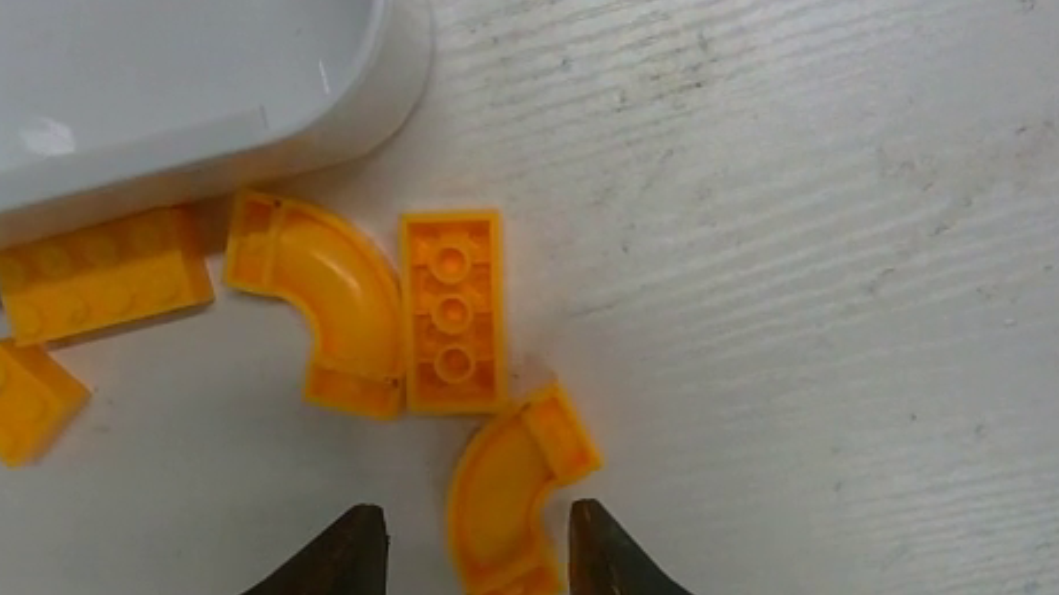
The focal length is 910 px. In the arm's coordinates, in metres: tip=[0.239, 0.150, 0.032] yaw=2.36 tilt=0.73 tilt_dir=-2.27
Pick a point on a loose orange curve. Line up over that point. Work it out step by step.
Loose orange curve: pixel (508, 513)
Where the gripper would land: (481, 508)
Offset right in the image ≈ 0.005 m
Offset up in the image ≈ -0.001 m
Image right, in the arm's axes = (cos(yaw), sin(yaw)) = (cos(2.36), sin(2.36)) = (-0.710, 0.704)
Image up, in the arm's axes = (-sin(yaw), cos(yaw)) = (-0.704, -0.710)
Move = offset right * image right + offset up * image up = 0.005 * (-0.710, 0.704) + (-0.001) * (-0.704, -0.710) = (-0.003, 0.004) m
New position = tip + move = (0.239, 0.150) + (-0.003, 0.004) = (0.236, 0.154) m
Length of the move = sqrt((-0.003)^2 + 0.004^2) = 0.005 m
Lined up already (within 0.02 m)? 0.005 < 0.02, so yes
